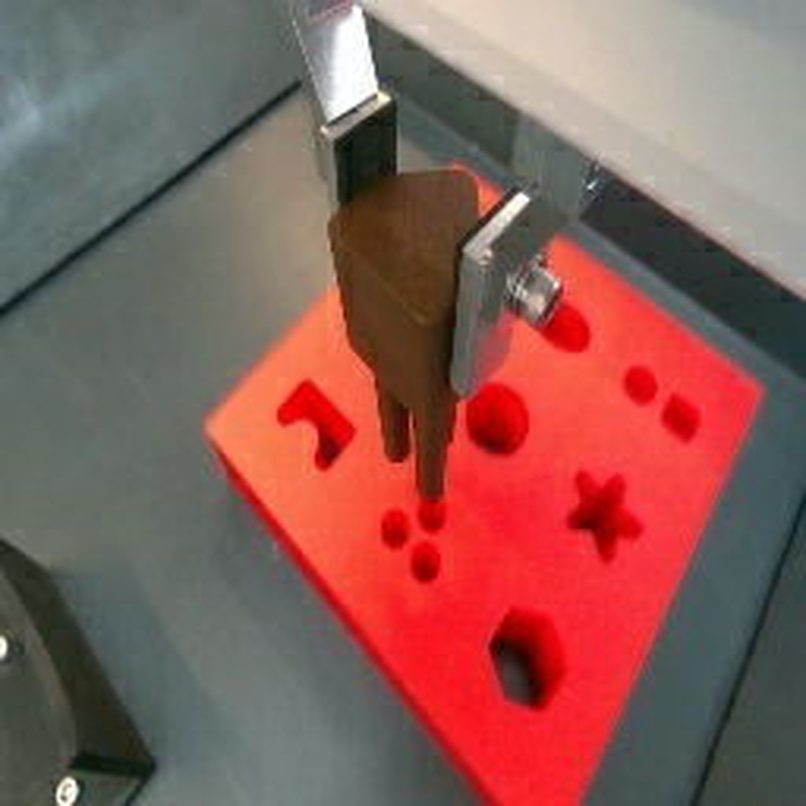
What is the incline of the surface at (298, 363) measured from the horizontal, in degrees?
roughly 1°
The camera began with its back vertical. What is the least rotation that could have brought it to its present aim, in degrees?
roughly 58°
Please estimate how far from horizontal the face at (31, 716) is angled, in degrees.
roughly 1°
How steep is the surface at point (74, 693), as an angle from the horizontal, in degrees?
roughly 90°
